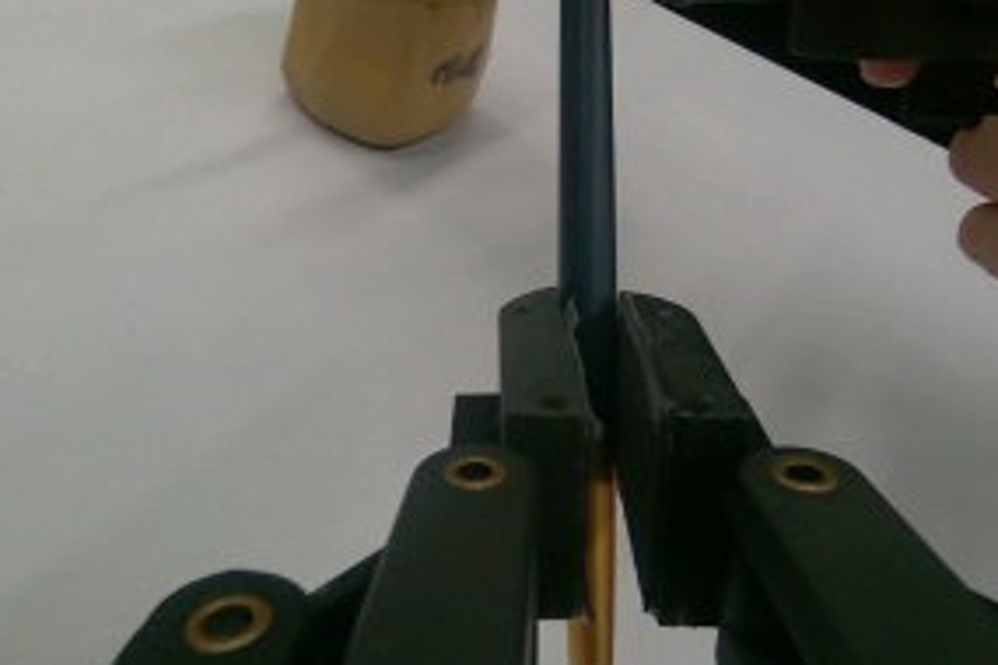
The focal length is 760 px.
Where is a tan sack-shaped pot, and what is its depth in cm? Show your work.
Location: (393, 8)
Edges: (294, 6), (489, 48)
Size in the image = sqrt((489 - 294)^2 + (48 - 6)^2) = 199 px
Actual size: about 7.5 cm
Distance from the camera = focal length * actual size / size in the image = 760 * 7.5 / 199 = 28.6 cm
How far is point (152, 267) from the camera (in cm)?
22.7
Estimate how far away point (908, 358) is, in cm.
30.1
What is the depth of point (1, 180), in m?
0.235
